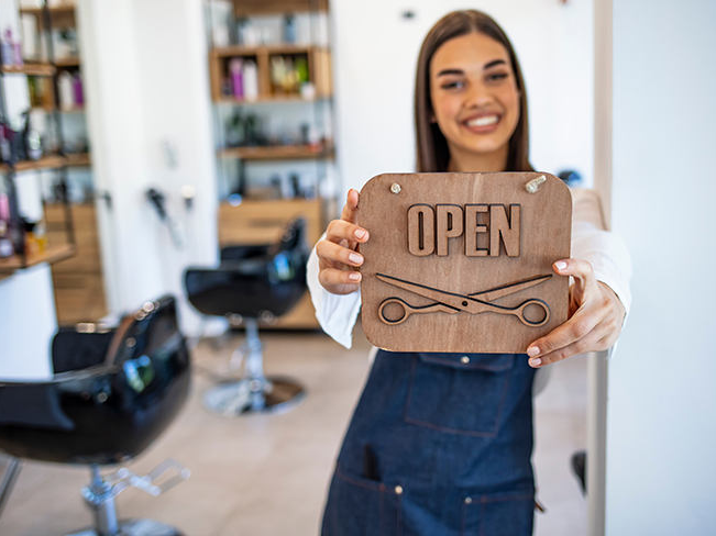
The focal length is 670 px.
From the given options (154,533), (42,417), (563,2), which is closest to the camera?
(42,417)

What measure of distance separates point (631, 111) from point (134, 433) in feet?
5.51

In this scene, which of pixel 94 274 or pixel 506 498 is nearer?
pixel 506 498

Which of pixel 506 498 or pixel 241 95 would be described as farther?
pixel 241 95

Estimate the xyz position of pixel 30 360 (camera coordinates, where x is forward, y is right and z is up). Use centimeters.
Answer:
(322, -157, -44)

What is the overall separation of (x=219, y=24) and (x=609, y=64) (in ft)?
13.1

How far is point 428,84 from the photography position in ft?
4.21

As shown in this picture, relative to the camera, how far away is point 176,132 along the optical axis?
173 inches

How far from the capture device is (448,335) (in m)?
0.85

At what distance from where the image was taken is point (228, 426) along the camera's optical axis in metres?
3.43

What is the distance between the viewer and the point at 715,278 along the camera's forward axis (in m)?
1.04

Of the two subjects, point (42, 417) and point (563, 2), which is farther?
point (563, 2)

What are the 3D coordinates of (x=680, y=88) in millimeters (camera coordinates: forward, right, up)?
(1011, 488, 272)

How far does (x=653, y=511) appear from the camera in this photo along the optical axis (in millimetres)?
1130

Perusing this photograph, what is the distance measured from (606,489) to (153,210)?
3.89 m

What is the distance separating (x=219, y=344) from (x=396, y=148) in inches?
69.7

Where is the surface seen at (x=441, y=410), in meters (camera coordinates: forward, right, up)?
(1.26, 0.16, -0.27)

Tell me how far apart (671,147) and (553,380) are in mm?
3029

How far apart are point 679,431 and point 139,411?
1.54 metres

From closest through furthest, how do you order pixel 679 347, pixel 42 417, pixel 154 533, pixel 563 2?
pixel 679 347, pixel 42 417, pixel 154 533, pixel 563 2

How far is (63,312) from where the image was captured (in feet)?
13.0

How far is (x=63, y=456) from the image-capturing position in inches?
79.8

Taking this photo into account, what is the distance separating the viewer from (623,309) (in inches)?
35.6
